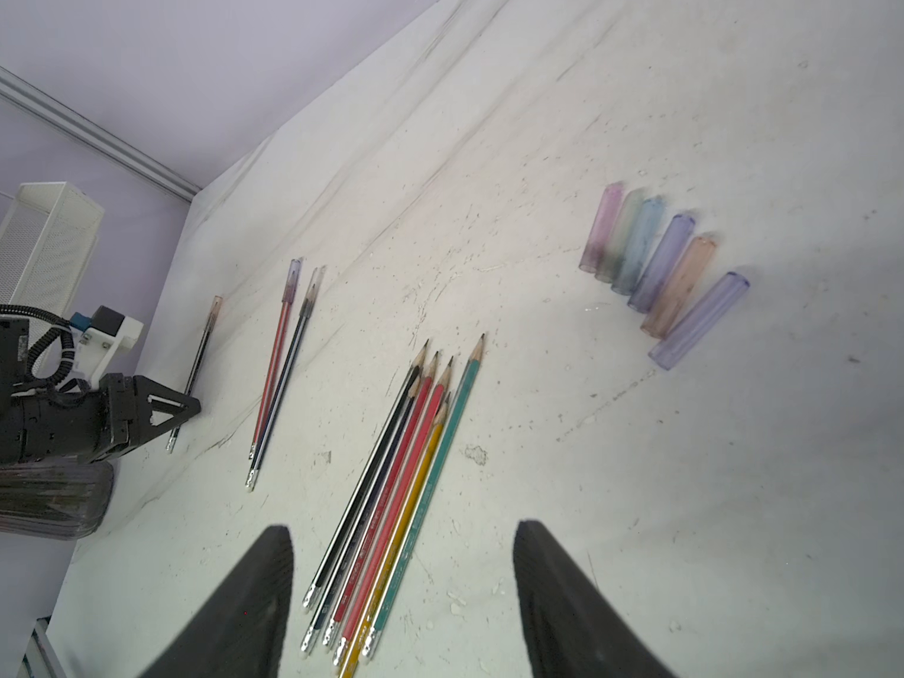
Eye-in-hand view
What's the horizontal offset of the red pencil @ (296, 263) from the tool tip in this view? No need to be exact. left by 113 mm
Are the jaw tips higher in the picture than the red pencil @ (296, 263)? no
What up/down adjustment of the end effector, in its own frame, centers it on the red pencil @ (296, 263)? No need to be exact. down by 55 mm
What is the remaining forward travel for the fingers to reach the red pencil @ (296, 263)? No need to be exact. 347 mm
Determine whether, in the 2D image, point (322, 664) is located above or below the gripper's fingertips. below
